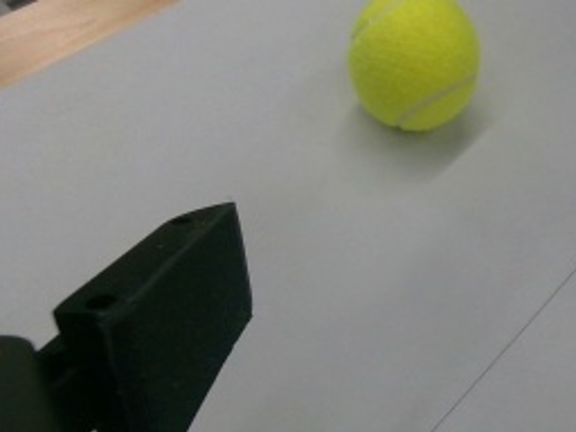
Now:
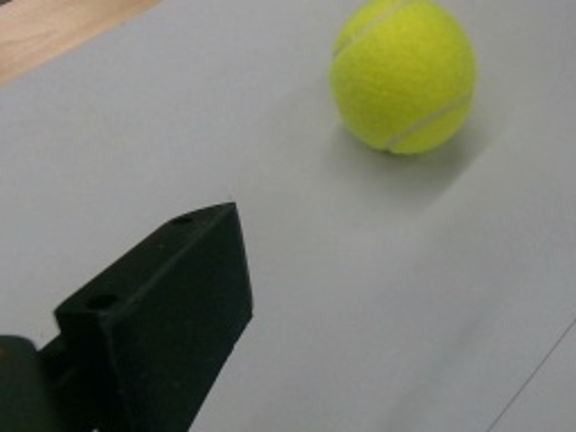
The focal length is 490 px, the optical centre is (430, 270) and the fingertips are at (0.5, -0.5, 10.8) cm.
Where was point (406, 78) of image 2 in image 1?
[417, 57]
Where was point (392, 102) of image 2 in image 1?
[404, 79]
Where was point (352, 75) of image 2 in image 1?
[368, 54]
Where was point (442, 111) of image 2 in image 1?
[449, 89]
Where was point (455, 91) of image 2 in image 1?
[461, 70]
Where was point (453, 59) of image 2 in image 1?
[459, 42]
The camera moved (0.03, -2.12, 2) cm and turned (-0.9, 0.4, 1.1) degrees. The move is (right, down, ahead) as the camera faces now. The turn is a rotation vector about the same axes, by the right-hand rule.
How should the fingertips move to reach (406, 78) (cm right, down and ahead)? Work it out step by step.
In image 1: (417, 57)
Lens distortion: small
With the camera's turn undone = (417, 57) rotated by (0.9, -0.4, -1.1) degrees = (409, 48)
Disparity in y = 48 - 78 = -30 px
Pixels from centre = 48 - 270 = -222 px
Depth = (focal length * move down - pixels from centre * move ahead) / disparity = (490 * (-2.12) - (-222) * 2) / (-30) = (-1038.8 - (-444)) / (-30) = -594.8 / (-30) = 19.8 cm
Right of the camera = (x - centre x) * depth / focal length = (406 - 430) * 19.8 / 490 = -1.0 cm
Down from the camera = (y - centre y) * depth / focal length = (78 - 270) * 19.8 / 490 = -7.8 cm
From the fingertips = (right, down, depth) - fingertips = (-1.0, -7.8, 19.8) - (0.5, -0.5, 10.8) = (-1.5, -7.3, 9.0) cm
Between the fingers? no
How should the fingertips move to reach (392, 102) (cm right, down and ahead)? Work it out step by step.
In image 1: (404, 79)
Lens distortion: small
With the camera's turn undone = (404, 79) rotated by (0.9, -0.4, -1.1) degrees = (397, 71)
Disparity in y = 71 - 102 = -31 px
Pixels from centre = 71 - 270 = -199 px
Depth = (focal length * move down - pixels from centre * move ahead) / disparity = (490 * (-2.12) - (-199) * 2) / (-31) = (-1038.8 - (-398)) / (-31) = -640.8 / (-31) = 20.7 cm
Right of the camera = (x - centre x) * depth / focal length = (392 - 430) * 20.7 / 490 = -1.6 cm
Down from the camera = (y - centre y) * depth / focal length = (102 - 270) * 20.7 / 490 = -7.1 cm
From the fingertips = (right, down, depth) - fingertips = (-1.6, -7.1, 20.7) - (0.5, -0.5, 10.8) = (-2.1, -6.6, 9.9) cm
Between the fingers? no
